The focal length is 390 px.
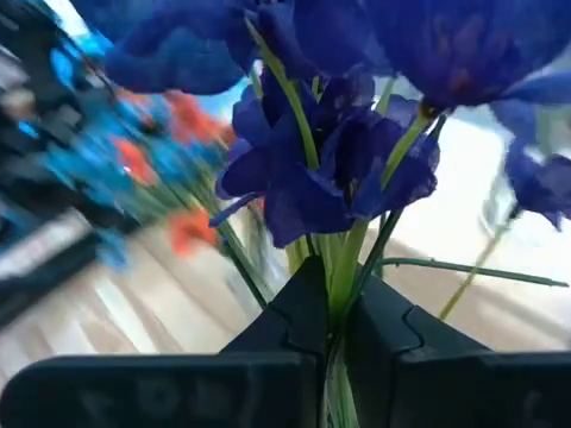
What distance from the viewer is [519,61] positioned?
0.071 metres

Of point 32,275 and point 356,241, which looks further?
point 32,275

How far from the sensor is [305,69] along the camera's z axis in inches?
3.31

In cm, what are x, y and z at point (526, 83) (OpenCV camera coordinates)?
(4.7, -2.5, 7.2)

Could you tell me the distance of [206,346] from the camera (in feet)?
1.642

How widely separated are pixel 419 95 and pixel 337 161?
0.023 m

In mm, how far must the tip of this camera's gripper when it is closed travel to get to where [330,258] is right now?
14

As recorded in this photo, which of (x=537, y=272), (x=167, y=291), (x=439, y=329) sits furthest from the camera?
(x=167, y=291)

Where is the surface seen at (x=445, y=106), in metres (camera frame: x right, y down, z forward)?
(0.032, -0.022, 0.076)

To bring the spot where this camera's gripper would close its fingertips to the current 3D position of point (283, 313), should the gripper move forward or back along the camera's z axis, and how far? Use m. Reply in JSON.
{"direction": "back", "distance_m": 0.038}

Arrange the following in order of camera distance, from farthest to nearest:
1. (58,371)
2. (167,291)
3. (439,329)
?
(167,291)
(439,329)
(58,371)

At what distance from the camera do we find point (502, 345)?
407 mm

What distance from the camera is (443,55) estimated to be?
0.072 meters

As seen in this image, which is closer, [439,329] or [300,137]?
[439,329]

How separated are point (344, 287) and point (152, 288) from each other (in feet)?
1.830

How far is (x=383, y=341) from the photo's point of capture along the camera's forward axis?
0.063 metres

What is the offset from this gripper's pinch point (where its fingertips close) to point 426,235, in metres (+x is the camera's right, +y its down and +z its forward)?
(0.151, 0.008, 0.338)

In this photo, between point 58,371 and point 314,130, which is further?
point 314,130

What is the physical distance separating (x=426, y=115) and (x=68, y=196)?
41.0 cm

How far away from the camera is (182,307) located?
0.554 metres

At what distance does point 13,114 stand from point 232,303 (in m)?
0.332

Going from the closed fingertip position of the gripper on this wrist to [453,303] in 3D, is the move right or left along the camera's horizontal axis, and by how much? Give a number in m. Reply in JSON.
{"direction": "right", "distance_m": 0.188}

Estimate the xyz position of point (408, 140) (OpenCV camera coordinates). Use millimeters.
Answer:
(27, -16, 83)

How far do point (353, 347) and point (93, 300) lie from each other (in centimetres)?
61.8

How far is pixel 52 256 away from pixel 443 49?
0.751 metres

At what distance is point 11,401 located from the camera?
3.5 cm

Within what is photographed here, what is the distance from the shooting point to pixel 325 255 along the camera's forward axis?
0.098 metres
